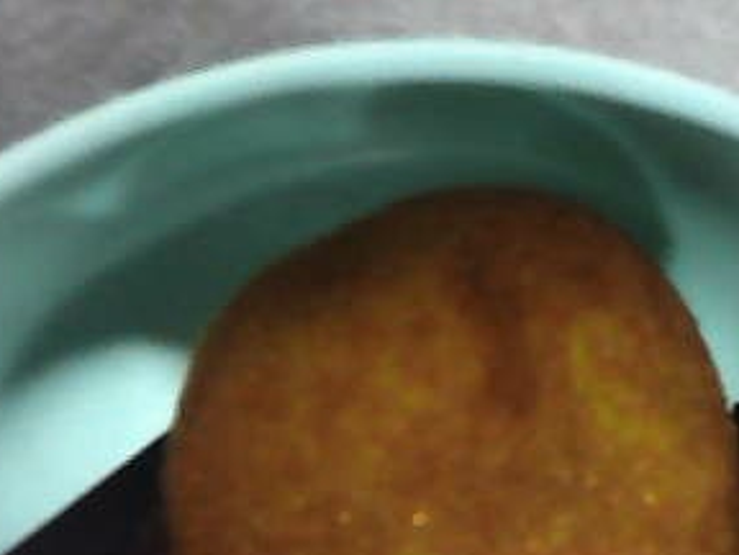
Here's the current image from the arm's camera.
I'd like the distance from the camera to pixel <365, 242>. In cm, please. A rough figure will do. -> 10 centimeters
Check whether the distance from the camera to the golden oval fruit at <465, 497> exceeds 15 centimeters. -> no
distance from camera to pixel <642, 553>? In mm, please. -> 91 millimeters
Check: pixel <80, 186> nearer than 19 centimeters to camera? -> yes
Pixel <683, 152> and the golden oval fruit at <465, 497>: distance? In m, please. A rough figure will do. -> 0.05 meters
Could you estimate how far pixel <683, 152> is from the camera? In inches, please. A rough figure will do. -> 5 inches
